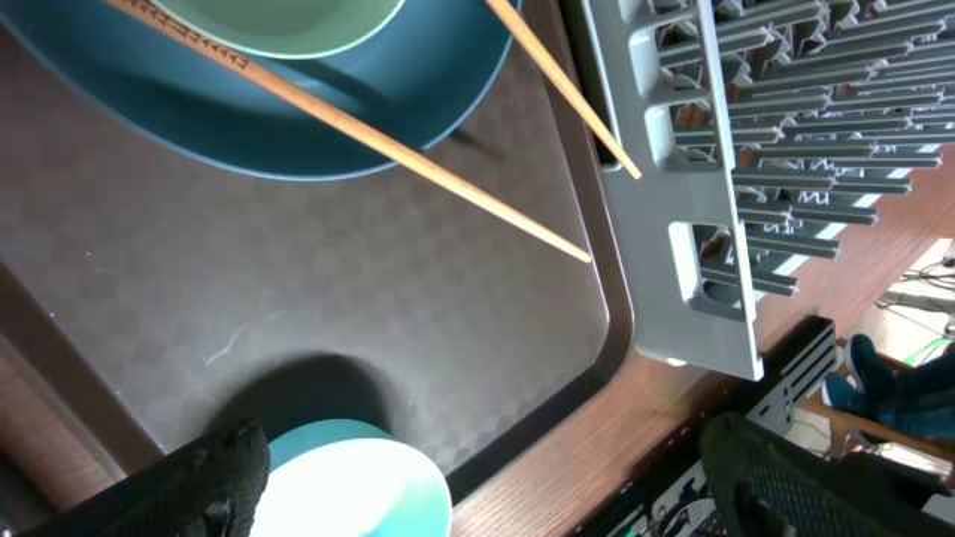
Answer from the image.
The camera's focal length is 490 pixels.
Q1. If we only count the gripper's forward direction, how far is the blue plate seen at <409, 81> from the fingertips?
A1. Around 184mm forward.

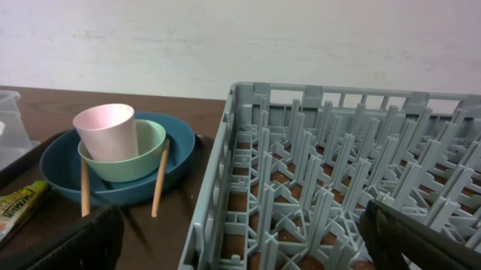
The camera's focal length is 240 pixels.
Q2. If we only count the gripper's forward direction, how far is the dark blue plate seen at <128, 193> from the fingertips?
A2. Around 154mm forward.

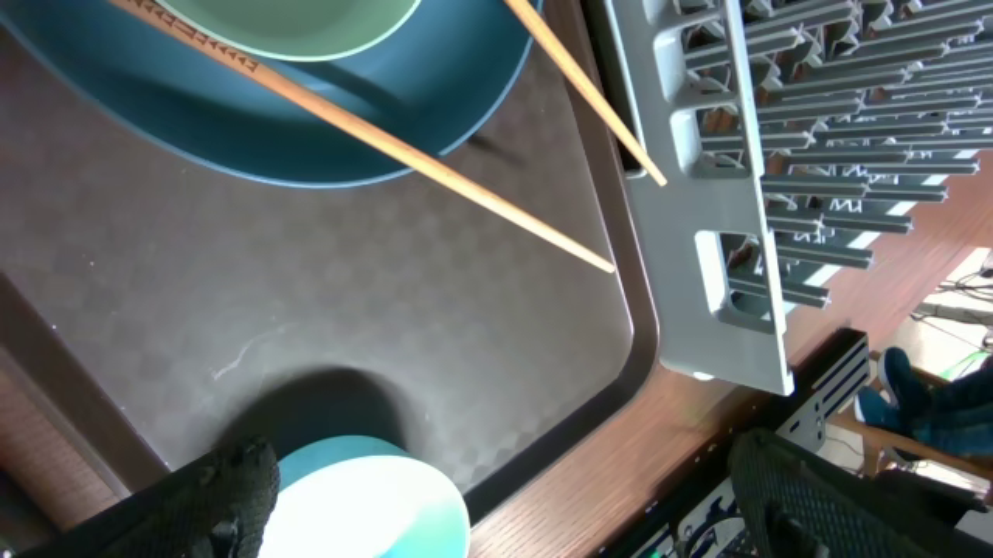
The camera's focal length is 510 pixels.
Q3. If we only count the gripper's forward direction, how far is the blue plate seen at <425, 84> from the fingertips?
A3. Around 183mm forward.

